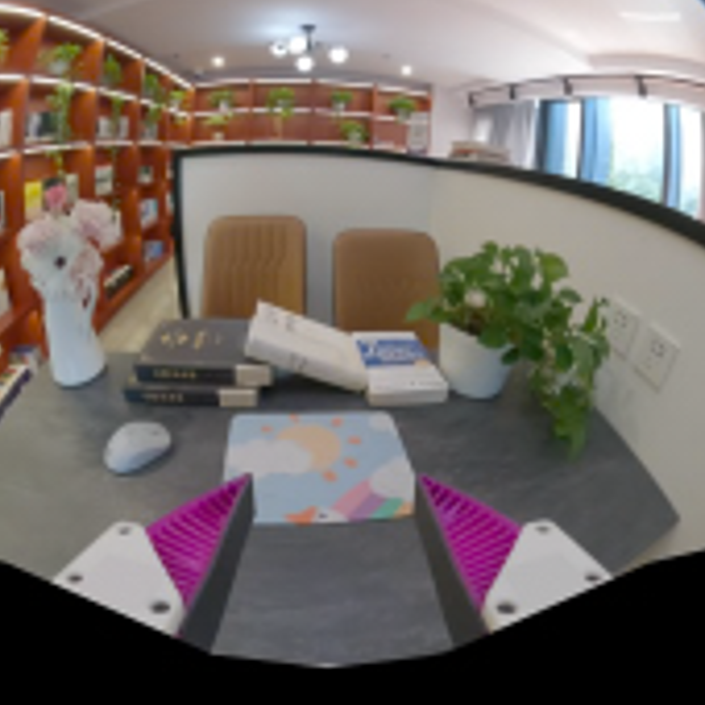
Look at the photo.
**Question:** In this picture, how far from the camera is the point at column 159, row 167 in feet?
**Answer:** About 10.3 feet.

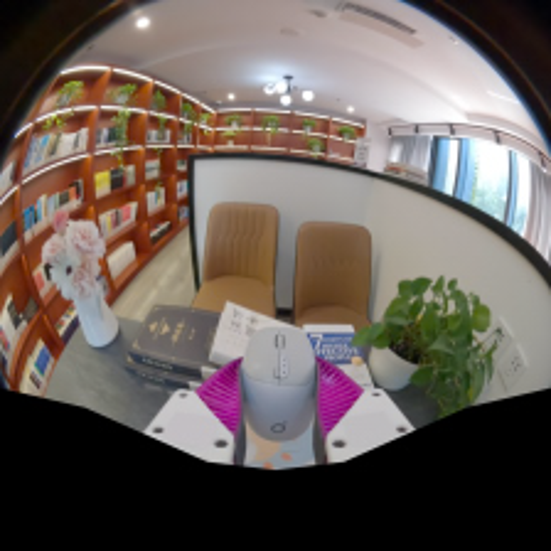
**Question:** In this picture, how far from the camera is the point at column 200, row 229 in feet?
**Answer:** About 4.4 feet.

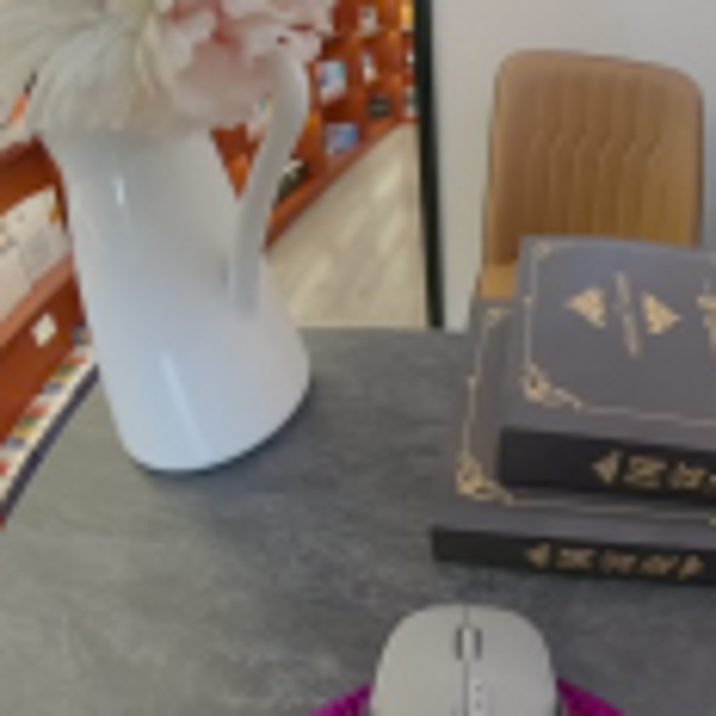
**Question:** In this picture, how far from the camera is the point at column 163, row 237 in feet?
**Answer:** About 0.8 feet.

